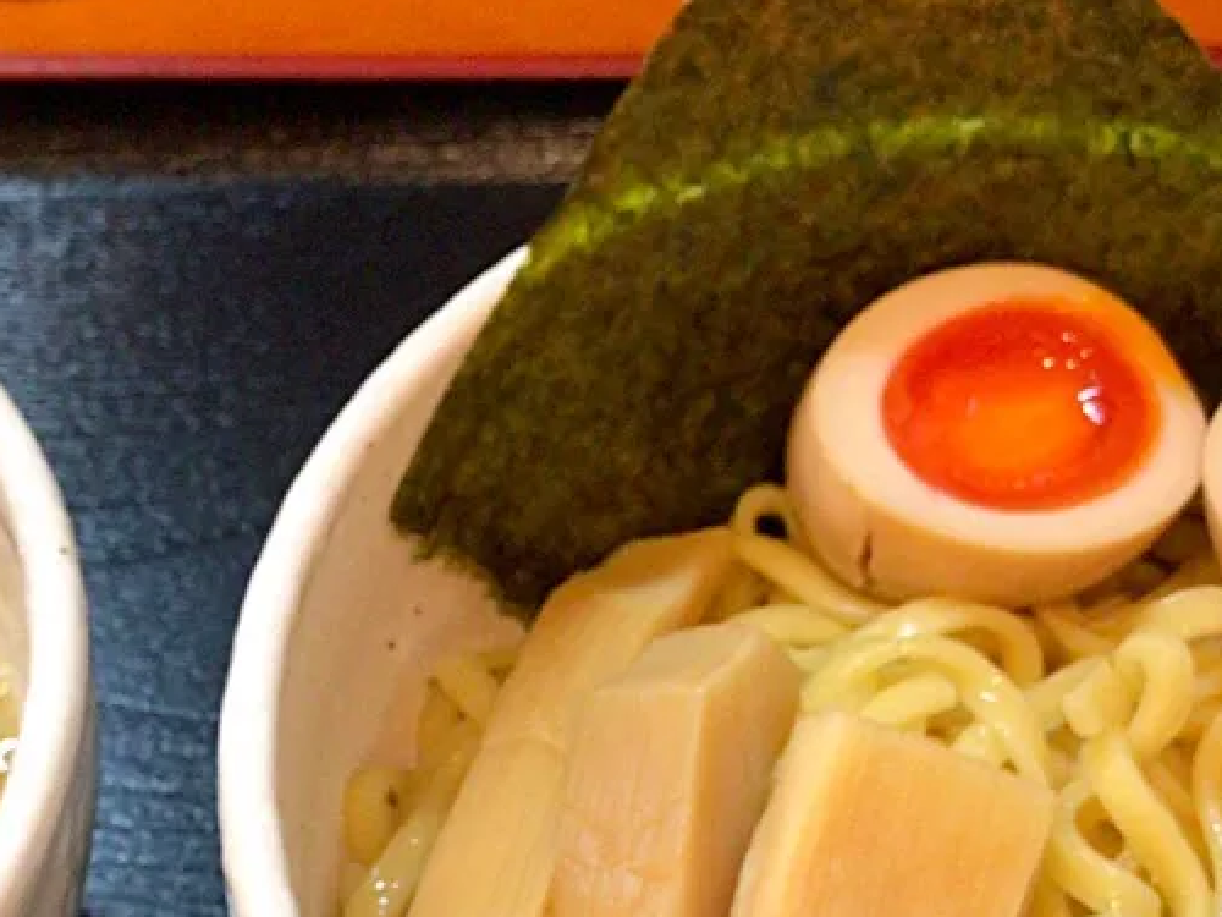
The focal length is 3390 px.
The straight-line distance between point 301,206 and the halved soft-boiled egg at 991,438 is 12.6 cm.
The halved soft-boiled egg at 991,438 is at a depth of 41.0 cm.
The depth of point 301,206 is 49.2 cm.
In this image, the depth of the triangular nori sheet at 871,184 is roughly 40.8 cm.
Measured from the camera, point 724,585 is 42.0 cm away.
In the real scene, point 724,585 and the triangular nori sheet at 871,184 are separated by 5.2 cm, point to point.
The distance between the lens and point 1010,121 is 40.7 cm.
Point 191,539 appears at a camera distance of 45.4 cm.
